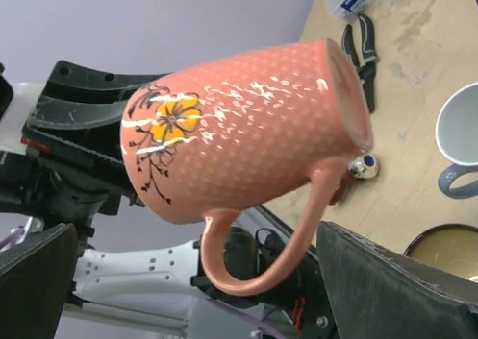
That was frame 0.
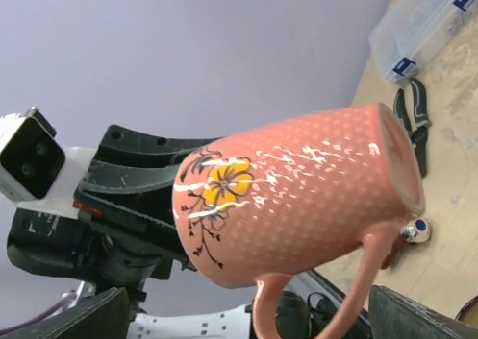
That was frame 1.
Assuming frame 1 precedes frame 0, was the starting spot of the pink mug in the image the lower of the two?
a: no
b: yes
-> b
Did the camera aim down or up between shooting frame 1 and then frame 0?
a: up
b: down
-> b
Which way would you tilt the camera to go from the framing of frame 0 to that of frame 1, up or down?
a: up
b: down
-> a
